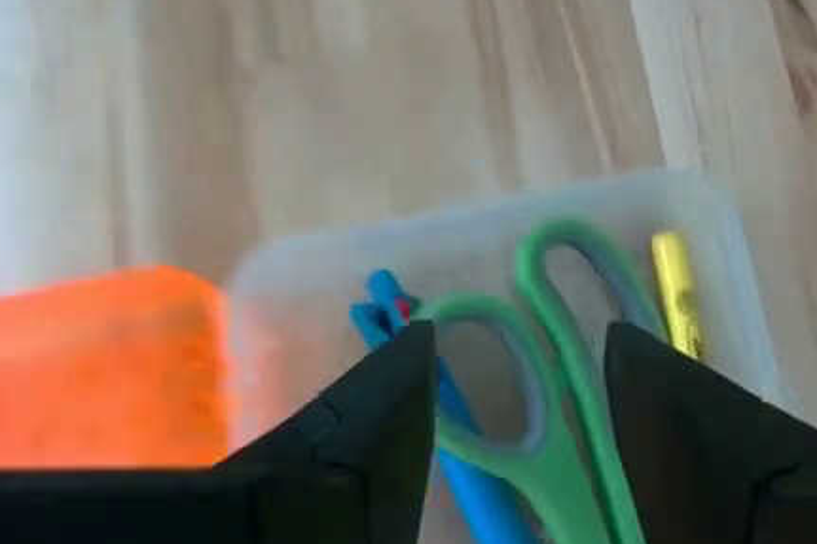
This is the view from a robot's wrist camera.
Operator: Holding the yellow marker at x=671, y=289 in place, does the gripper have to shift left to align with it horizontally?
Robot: no
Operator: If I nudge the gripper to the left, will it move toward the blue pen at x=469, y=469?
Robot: yes
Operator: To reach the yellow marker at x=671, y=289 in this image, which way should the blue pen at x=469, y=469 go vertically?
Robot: up
